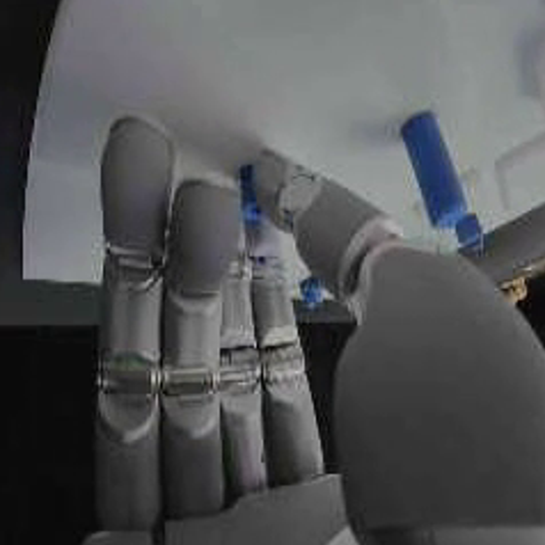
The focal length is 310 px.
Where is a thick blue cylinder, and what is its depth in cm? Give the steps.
Location: (433, 170)
Edge pixels: (416, 114), (453, 225)
Apparent size = √((453 − 416)² + (225 − 114)²) = 117 px
True size ≈ 4.0 cm
Depth = focal length × true size / apparent size = 310 × 4.0 / 117 = 10.6 cm
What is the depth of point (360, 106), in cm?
11.8
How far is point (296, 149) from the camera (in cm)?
13.1
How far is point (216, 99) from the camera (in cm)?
9.3
